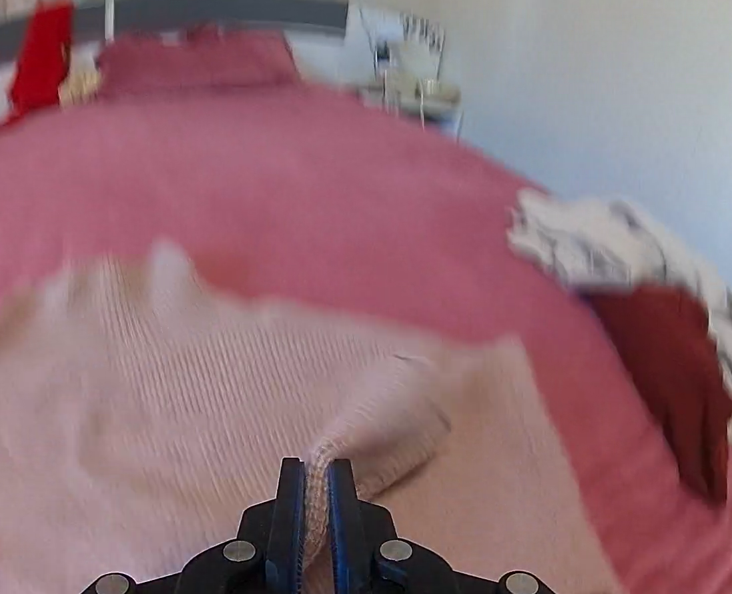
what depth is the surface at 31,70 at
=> Roughly 0.960 meters
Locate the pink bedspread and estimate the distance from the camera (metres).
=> 246,180, 0.508 meters
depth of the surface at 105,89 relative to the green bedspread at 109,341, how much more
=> This photo doesn't show any green bedspread.
